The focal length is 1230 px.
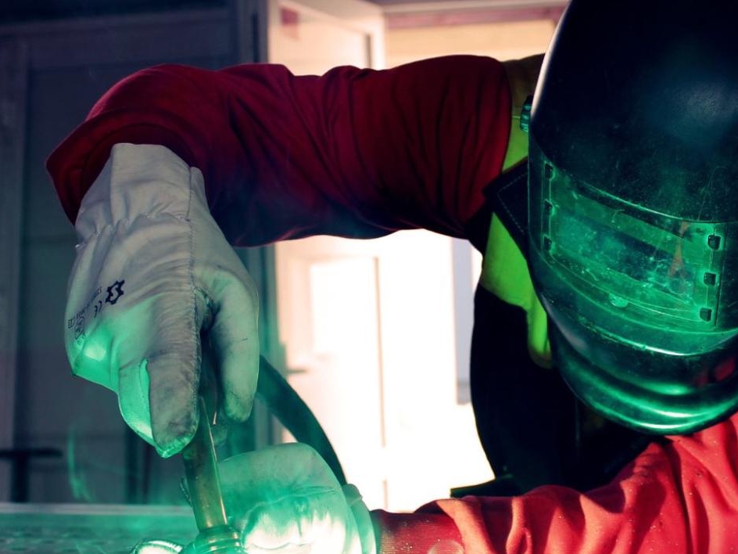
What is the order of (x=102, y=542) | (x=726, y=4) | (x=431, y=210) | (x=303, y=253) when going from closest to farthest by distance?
(x=726, y=4) → (x=102, y=542) → (x=431, y=210) → (x=303, y=253)

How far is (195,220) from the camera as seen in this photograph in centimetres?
97

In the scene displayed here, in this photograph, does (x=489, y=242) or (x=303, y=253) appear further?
(x=303, y=253)

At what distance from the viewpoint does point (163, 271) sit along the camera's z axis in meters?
0.90

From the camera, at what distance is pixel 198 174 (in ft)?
3.45

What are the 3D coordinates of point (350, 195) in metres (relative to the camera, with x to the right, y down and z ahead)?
(-0.02, -0.09, 1.32)

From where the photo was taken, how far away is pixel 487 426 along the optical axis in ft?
4.13

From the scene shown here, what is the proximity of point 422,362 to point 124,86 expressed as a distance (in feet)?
11.8

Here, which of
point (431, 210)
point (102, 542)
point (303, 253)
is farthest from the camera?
point (303, 253)

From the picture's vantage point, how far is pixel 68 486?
14.3ft

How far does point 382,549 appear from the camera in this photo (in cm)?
85

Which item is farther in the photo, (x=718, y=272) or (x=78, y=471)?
(x=78, y=471)

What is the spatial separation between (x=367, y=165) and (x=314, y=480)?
1.63ft

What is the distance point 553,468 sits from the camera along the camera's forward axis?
124 centimetres

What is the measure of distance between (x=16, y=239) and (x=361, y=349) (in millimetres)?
1170

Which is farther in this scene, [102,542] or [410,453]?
[410,453]

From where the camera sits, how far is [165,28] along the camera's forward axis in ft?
14.1

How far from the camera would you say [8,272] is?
166 inches

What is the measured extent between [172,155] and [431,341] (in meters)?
3.78

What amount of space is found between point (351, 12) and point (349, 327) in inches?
41.5

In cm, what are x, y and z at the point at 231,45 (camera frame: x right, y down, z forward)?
(-38, -64, 354)

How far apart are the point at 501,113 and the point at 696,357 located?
441mm

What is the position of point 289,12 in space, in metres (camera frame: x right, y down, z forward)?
(-0.23, -0.78, 3.72)
